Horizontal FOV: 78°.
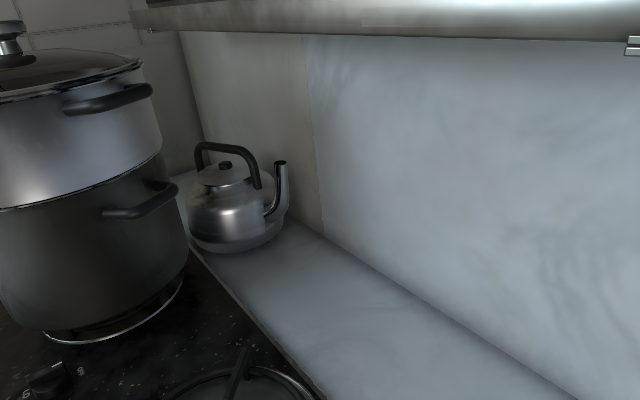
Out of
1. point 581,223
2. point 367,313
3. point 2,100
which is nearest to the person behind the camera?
point 581,223

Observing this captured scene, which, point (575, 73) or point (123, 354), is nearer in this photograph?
point (575, 73)

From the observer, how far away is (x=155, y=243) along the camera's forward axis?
556mm

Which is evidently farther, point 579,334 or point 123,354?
point 123,354

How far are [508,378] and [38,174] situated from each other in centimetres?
57.2

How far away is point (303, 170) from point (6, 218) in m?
0.440

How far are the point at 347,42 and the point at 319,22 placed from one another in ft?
0.799

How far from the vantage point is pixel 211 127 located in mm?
1050

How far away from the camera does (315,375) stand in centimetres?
48.9

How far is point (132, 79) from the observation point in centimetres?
49.7

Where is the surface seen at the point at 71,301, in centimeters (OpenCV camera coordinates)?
(-31.6, 12.9, 50.4)

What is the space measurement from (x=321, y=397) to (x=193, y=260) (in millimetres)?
370

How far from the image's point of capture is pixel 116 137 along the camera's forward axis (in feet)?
1.552

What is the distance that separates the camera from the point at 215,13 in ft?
1.382

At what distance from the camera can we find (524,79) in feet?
1.162

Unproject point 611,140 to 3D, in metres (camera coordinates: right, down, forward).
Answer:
(0.233, -0.048, 0.316)

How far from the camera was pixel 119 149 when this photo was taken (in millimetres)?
479

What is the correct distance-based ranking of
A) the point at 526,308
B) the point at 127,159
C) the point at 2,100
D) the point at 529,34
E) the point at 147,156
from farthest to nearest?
the point at 147,156 → the point at 127,159 → the point at 526,308 → the point at 2,100 → the point at 529,34

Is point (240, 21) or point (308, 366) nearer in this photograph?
point (240, 21)

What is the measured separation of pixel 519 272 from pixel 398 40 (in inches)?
11.46

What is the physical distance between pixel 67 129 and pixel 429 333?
0.500 meters

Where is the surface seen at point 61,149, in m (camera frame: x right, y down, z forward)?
(-0.280, -0.055, 0.430)

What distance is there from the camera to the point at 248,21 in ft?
1.221
